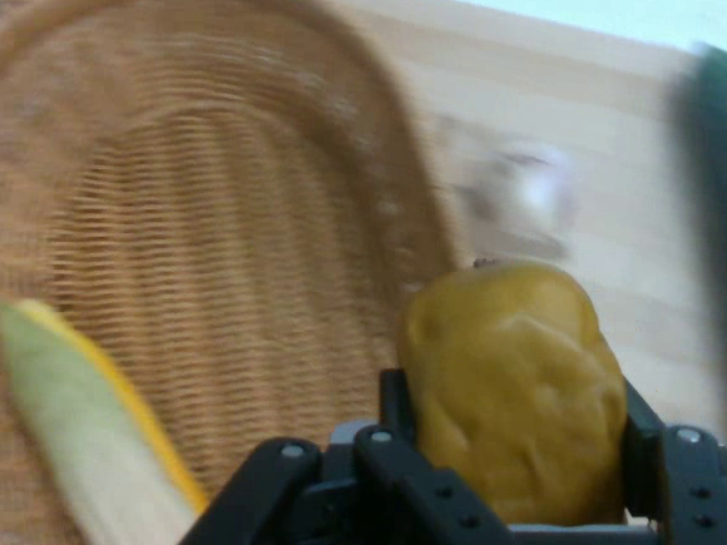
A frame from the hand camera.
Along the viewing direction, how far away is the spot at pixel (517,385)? 15.6 centimetres.
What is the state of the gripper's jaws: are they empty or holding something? The gripper's jaws are holding an object.
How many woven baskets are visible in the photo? There is one woven basket visible.
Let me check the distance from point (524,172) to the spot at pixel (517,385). 25.7 centimetres.
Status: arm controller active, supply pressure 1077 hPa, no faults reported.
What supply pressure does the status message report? 1077 hPa
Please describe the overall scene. A dark gripper holds a wrinkled, mustard-yellow item beside a brown woven basket. An elongated pale green and white item with a yellow edge lies at the lower left, over the basket. A blurry whitish item rests on a light wooden surface in the background, and a dark green shape is at the right edge.
